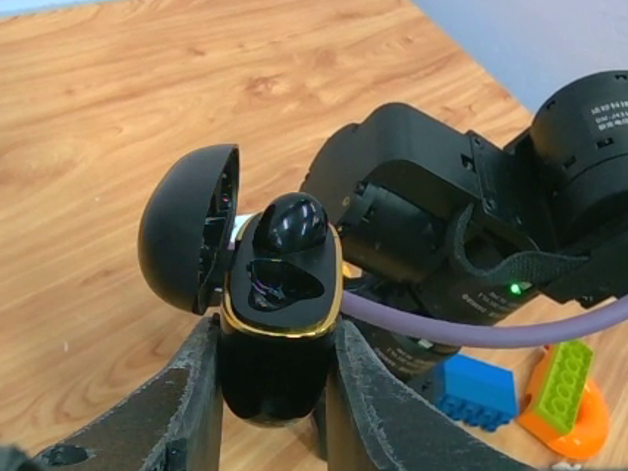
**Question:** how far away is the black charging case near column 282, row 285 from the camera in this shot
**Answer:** Close to 121 millimetres.

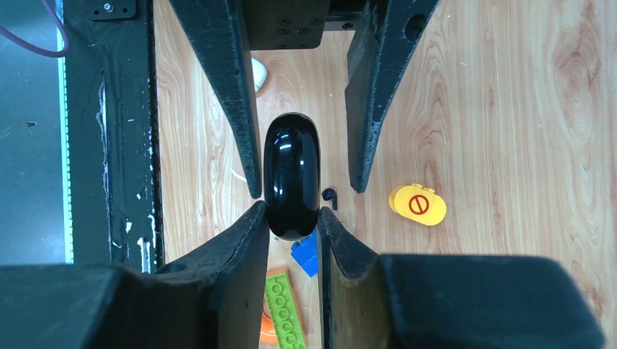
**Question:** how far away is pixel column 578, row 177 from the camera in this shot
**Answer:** Close to 394 millimetres.

